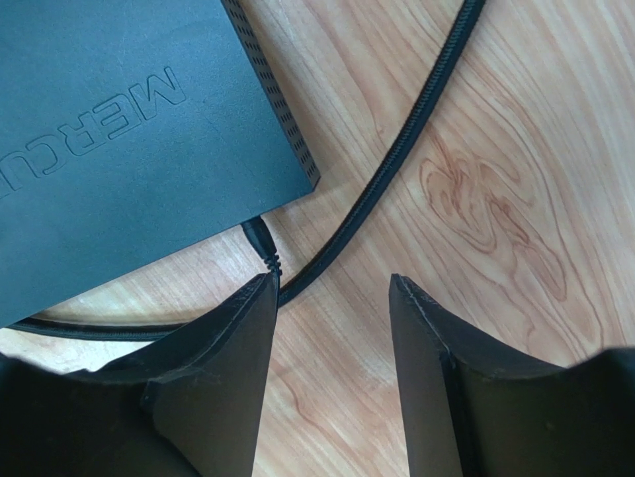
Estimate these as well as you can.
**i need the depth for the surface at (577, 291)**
170 mm

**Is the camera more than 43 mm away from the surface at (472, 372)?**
Yes

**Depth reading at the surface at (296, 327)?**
191 mm

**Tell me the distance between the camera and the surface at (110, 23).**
132 mm

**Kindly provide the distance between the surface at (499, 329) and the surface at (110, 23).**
182 mm

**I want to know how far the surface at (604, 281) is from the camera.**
167 mm

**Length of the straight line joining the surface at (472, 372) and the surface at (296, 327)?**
133 mm

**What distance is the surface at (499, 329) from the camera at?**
179 mm

